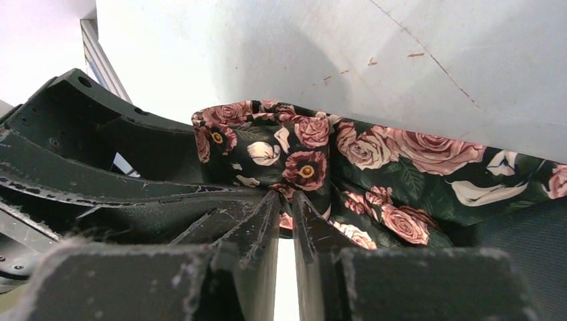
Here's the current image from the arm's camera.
Operator: Which of these two is further from the camera: the spot at <45, 225>, the spot at <118, 243>?
Robot: The spot at <118, 243>
Operator: Which of these two is further from the camera: the spot at <53, 301>, the spot at <109, 107>?
Robot: The spot at <109, 107>
Operator: Which of these two is further from the camera: the spot at <375, 130>, the spot at <92, 160>?
Robot: The spot at <92, 160>
Operator: What's the distance to the spot at <435, 113> from the camera position? [m]
Robot: 0.11 m
